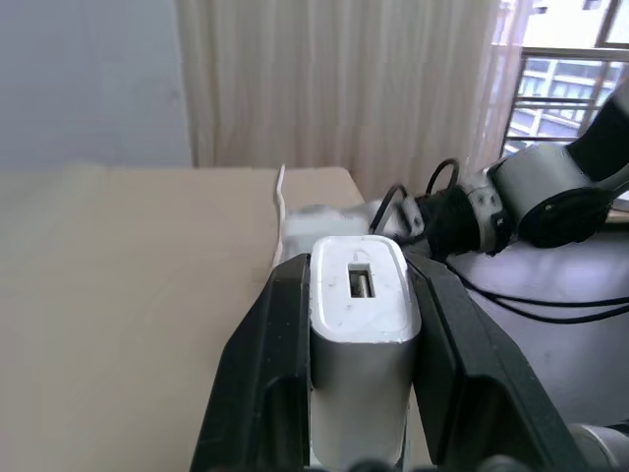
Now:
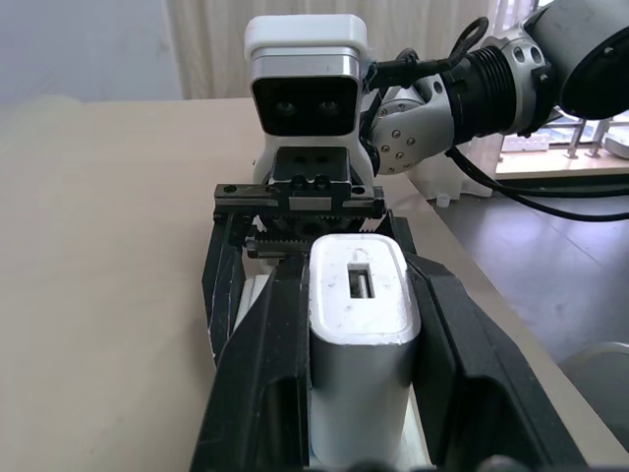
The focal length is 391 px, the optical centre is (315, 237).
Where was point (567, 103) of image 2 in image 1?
[522, 234]
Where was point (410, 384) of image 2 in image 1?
on the gripper
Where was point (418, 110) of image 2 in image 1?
[402, 239]
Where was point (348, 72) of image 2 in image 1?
hidden
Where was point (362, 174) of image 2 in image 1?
hidden
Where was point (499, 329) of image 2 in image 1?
on the gripper
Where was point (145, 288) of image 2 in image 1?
[179, 382]
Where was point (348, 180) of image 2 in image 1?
hidden
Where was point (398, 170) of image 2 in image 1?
hidden
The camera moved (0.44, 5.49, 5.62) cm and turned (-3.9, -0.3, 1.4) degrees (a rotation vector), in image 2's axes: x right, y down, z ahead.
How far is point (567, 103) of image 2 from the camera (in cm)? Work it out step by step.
In image 1: (522, 234)
Lens distortion: small
Without the rotation = (522, 234) rotated by (3.9, 0.3, -1.4) degrees = (525, 202)
Parallax in y = 202 - 103 = 99 px
Pixels from centre = 202 - 237 = -35 px
Depth = (focal length · move down - pixels from centre · move ahead) / parallax = (391 · 5.49 - (-35) · 5.62) / 99 = (2146.59 - (-196.7)) / 99 = 2343.29 / 99 = 23.7 cm
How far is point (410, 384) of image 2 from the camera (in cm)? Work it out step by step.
In image 1: it moves with the camera, so can't triangulate
Depth by eye ≈ 8.3 cm
